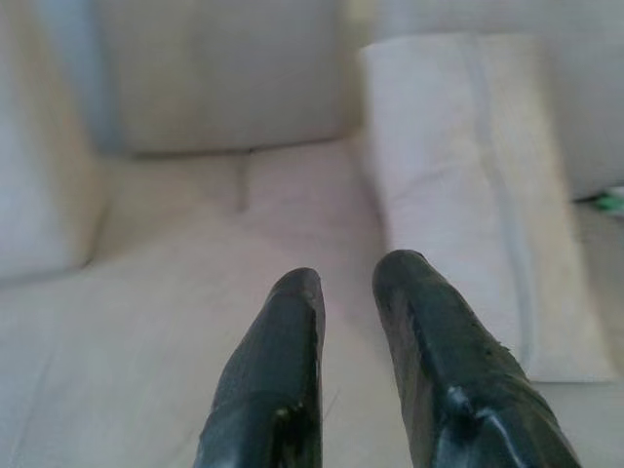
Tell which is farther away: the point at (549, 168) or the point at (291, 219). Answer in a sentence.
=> In terms of distance to the camera, between the point at (549, 168) and the point at (291, 219) the larger belongs to the point at (291, 219).
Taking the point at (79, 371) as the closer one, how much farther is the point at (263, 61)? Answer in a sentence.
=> The point at (263, 61) is farther from the camera than the point at (79, 371) by 14.3 in.
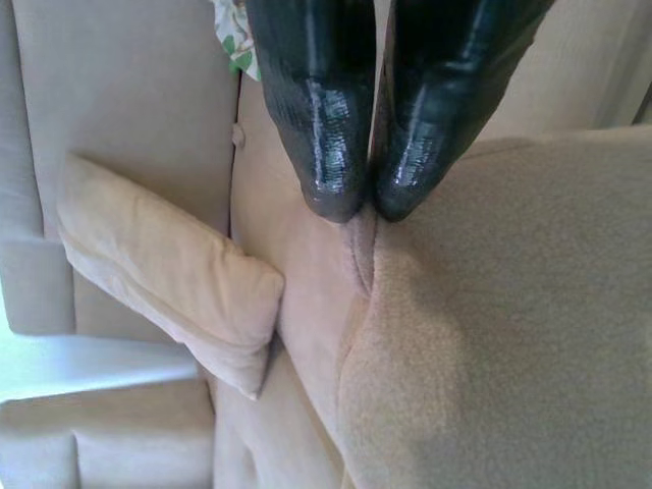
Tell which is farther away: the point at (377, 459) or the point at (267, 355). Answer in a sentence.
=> In terms of distance to the camera, between the point at (377, 459) and the point at (267, 355) the larger belongs to the point at (267, 355).
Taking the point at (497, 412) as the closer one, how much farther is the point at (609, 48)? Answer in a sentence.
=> The point at (609, 48) is farther from the camera than the point at (497, 412) by 6.7 in.
